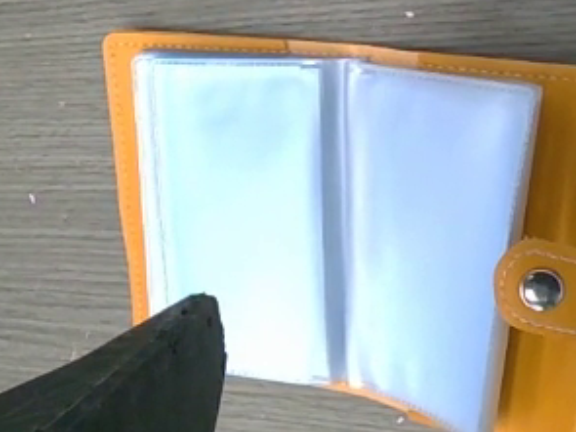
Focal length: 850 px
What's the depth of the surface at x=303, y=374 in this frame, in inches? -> 10.0 in
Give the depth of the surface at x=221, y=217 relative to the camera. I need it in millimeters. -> 254 mm
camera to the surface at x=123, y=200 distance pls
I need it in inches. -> 10.9 in
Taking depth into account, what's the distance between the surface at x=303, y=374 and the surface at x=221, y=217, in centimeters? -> 5.2 cm
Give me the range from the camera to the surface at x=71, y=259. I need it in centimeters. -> 30.3 cm
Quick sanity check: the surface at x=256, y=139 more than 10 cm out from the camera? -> yes
